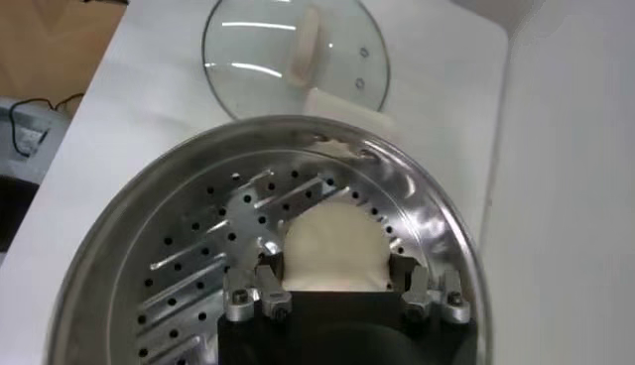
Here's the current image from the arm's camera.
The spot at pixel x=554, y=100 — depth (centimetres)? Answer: 48.1
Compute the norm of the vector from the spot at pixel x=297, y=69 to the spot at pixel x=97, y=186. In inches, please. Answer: 11.9
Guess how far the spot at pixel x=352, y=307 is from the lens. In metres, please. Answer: 0.155
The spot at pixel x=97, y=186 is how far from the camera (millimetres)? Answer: 408
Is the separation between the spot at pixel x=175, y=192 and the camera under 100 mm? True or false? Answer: False
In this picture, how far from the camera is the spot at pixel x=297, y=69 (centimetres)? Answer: 46.6
